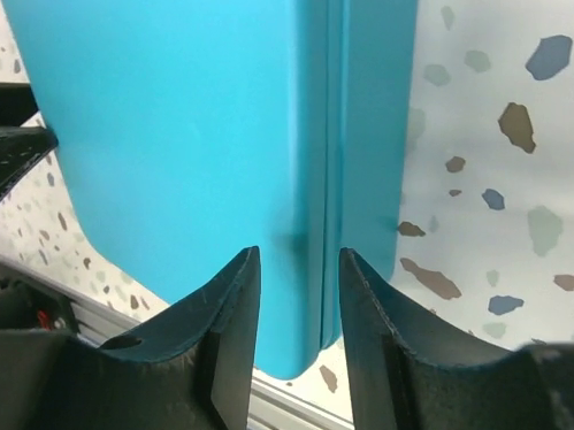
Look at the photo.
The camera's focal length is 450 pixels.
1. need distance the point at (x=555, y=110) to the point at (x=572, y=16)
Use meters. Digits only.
0.031
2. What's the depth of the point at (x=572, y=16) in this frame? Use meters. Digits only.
0.140
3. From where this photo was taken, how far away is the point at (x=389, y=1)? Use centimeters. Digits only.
14.8
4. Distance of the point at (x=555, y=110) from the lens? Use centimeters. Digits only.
15.4
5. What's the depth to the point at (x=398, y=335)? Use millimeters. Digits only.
77
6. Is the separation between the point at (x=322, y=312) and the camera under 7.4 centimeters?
No.
